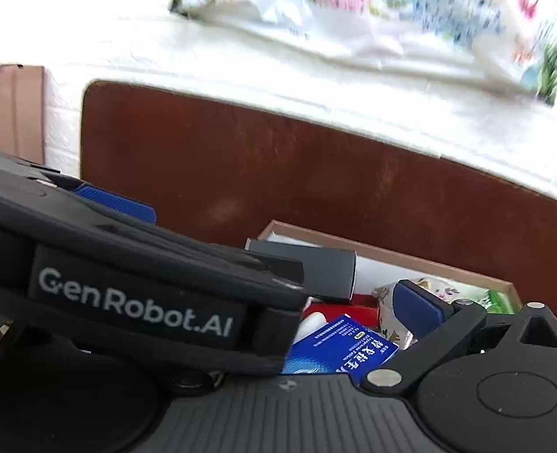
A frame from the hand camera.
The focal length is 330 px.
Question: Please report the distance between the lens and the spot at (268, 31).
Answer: 322 mm

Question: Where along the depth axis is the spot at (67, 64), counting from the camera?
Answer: 415 mm

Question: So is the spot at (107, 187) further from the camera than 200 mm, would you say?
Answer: Yes

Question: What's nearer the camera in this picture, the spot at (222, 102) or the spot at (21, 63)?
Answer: The spot at (222, 102)

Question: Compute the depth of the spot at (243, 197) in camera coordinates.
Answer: 391 mm

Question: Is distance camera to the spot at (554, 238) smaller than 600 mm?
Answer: Yes

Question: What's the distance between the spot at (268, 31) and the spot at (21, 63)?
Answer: 516 mm

